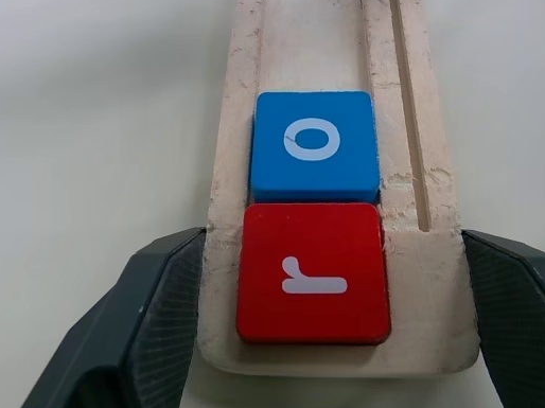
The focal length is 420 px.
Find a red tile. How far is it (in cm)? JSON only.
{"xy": [330, 297], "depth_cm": 8.7}
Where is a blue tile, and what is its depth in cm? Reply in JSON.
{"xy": [314, 151], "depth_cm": 10.7}
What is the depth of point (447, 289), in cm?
9.3
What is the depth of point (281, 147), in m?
0.106
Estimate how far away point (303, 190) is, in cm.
10.1
